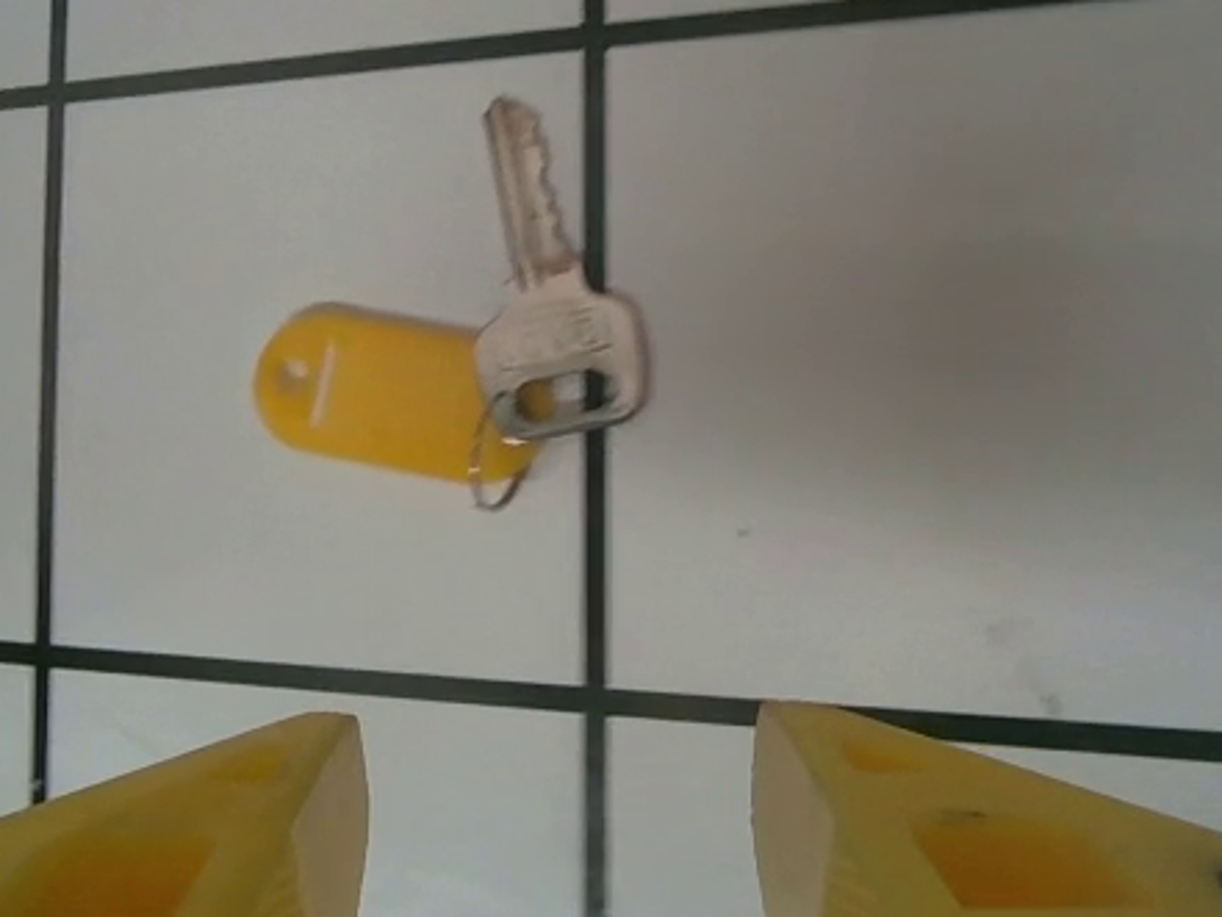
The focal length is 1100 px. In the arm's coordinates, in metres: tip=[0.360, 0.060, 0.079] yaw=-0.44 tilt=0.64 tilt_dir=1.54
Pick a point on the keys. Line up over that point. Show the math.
Keys: pixel (550, 311)
Spot straight below the gripper: (690, 650)
Gap right in the image ≈ -0.019 m
Gap up in the image ≈ 0.051 m
Image right, in the arm's axes = (cos(yaw), sin(yaw)) = (cos(-0.44), sin(-0.44)) = (0.905, -0.426)
Image up, in the arm's axes = (-sin(yaw), cos(yaw)) = (0.426, 0.905)
Move = gap right × image right + gap up × image up = -0.019 × (0.905, -0.426) + 0.051 × (0.426, 0.905) = (0.005, 0.054) m
New position = tip + move = (0.360, 0.060) + (0.005, 0.054) = (0.365, 0.114) m
Length of the move = √(0.005² + 0.054²) = 0.054 m
Already lined up (within 0.02 m)? 0.054 ≥ 0.02, so no
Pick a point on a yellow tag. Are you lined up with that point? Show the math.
Yellow tag: pixel (375, 383)
Spot straight below the gripper: (690, 650)
Gap right in the image ≈ -0.048 m
Gap up in the image ≈ 0.040 m
Image right, in the arm's axes = (cos(yaw), sin(yaw)) = (cos(-0.44), sin(-0.44)) = (0.905, -0.426)
Image up, in the arm's axes = (-sin(yaw), cos(yaw)) = (0.426, 0.905)
Move = gap right × image right + gap up × image up = -0.048 × (0.905, -0.426) + 0.040 × (0.426, 0.905) = (-0.026, 0.057) m
New position = tip + move = (0.360, 0.060) + (-0.026, 0.057) = (0.334, 0.117) m
Length of the move = √((-0.026)² + 0.057²) = 0.063 m
Lined up (within 0.02 m)? 0.063 ≥ 0.02, so no
